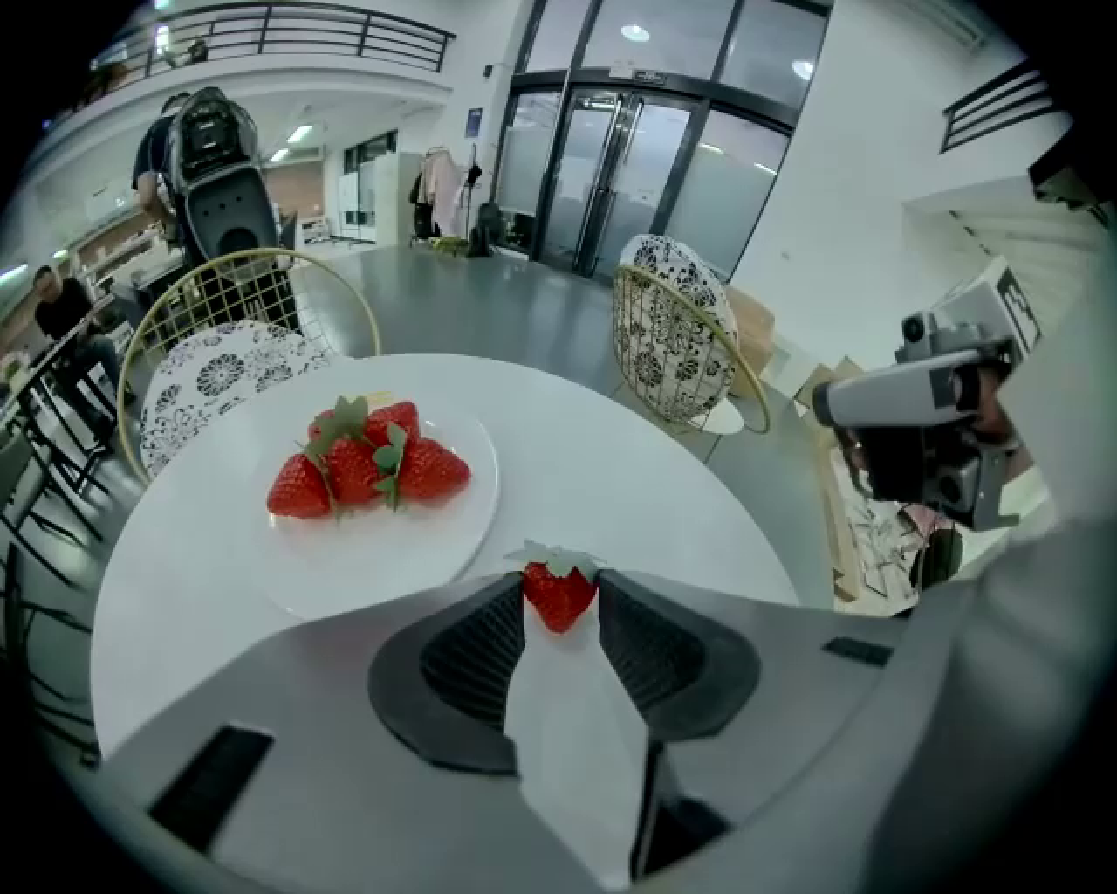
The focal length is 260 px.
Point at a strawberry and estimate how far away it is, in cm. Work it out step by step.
Position in the image: (431, 474)
Opposite edges: (400, 469), (468, 469)
Size in pixels = 468 − 400 = 68 px
True size ≈ 3.4 cm
Depth = focal length × true size / size in pixels = 260 × 3.4 / 68 = 13.0 cm
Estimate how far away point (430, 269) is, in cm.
251.8
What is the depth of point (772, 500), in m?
1.236
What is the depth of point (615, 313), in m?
0.611
